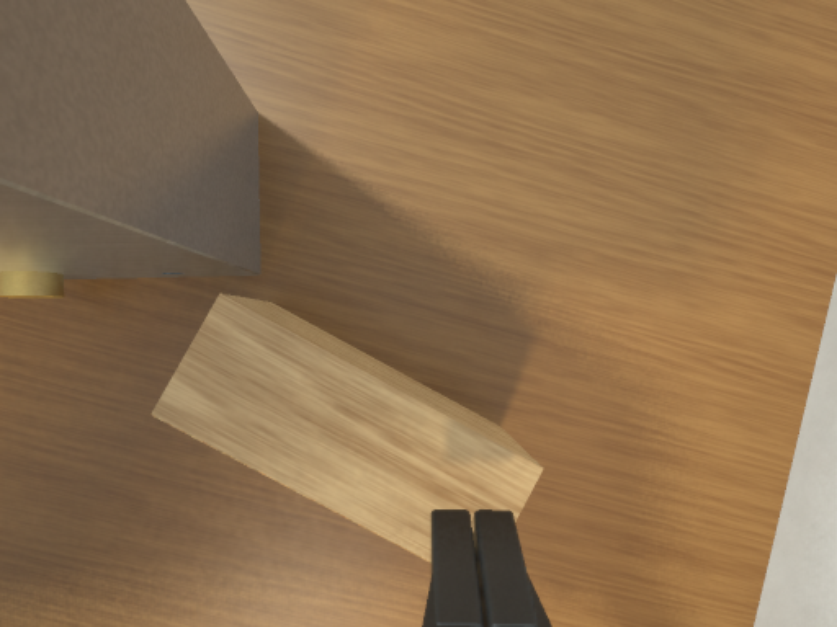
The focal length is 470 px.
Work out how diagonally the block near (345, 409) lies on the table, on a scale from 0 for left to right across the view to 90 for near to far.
29°

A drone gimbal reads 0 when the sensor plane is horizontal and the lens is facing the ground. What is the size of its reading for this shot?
3°

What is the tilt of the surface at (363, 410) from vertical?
90°

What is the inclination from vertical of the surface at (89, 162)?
0°

